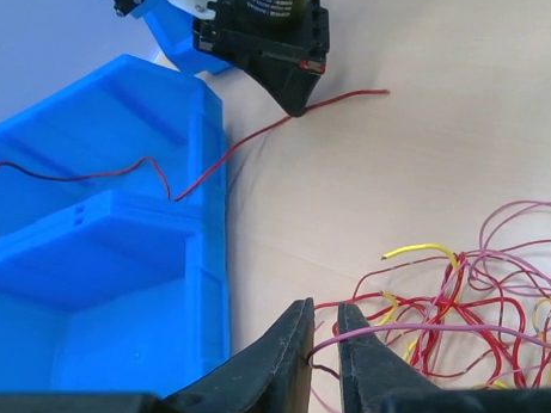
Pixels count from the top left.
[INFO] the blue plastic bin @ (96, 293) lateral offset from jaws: Left by 22.6 cm
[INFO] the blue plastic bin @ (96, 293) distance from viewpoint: 43.8 cm
